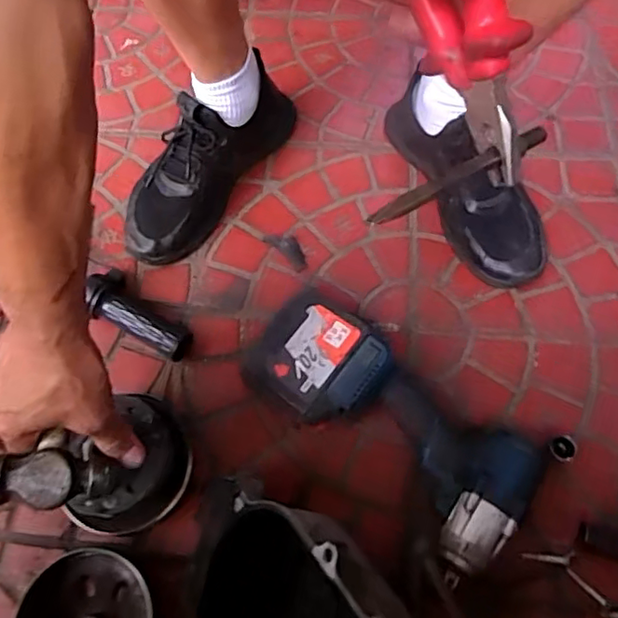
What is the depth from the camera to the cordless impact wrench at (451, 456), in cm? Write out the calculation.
Edge pixels: (261, 333), (517, 527)
True size parallel to the image plane ≈ 30.3 cm
Size in the image = √((517 − 261)² + (527 − 333)²) = 321 px
Focal length ≈ 590 px
Depth = focal length × true size / size in the image = 590 × 30.3 / 321 = 55.7 cm
